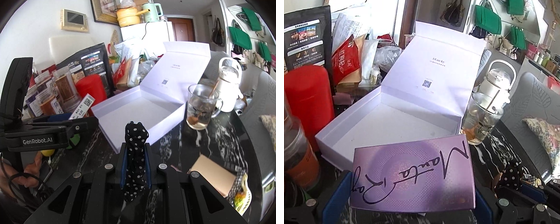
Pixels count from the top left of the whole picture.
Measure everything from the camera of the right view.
How much distance separates the camera from the open white box near <396, 122>?
Somewhere near 35.1 cm.
How much distance separates the camera from point <378, 79>?
Somewhere near 39.1 cm.
How much distance separates the camera from the red canister near <310, 96>?
Somewhere near 17.5 cm.
How much distance separates the camera from point <342, 18>?
Somewhere near 40.8 cm.
